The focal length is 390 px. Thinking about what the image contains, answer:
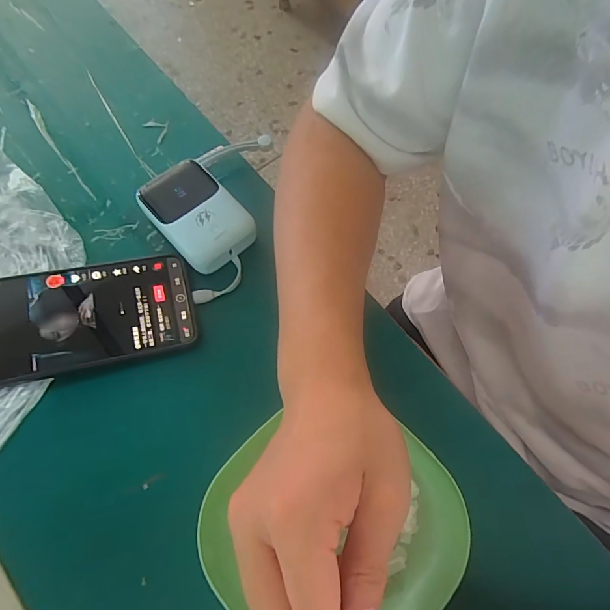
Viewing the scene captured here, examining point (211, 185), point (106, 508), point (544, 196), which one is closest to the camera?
point (544, 196)

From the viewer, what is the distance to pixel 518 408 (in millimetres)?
322

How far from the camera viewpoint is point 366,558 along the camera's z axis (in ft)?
0.492

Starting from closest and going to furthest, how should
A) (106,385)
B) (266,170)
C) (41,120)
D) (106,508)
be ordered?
(106,508), (106,385), (41,120), (266,170)

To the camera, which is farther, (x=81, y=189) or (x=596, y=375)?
(x=81, y=189)

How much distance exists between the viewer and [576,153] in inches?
7.49

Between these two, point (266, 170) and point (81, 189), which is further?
point (266, 170)

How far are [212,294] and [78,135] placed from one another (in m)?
0.207

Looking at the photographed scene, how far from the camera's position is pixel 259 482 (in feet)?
0.513

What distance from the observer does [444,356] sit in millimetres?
378

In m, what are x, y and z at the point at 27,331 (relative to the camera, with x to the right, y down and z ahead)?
(-0.187, 0.019, 0.268)

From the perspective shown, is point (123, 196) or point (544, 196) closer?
point (544, 196)

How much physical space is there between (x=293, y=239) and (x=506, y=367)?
0.214 metres

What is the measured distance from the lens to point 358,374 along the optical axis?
19.4cm

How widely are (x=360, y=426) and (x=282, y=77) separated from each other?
1.539m

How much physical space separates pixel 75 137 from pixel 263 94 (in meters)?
1.208

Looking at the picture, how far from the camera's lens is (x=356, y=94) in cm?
25.4

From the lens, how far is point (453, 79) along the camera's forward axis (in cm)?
21.6

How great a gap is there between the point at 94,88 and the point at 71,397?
29.1 centimetres

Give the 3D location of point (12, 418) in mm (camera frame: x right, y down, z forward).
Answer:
(-192, 76, 258)

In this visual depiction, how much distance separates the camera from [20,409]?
0.260 meters

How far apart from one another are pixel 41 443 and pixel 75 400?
35 millimetres

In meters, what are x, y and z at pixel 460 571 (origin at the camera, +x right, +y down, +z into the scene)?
(0.090, 0.154, 0.209)
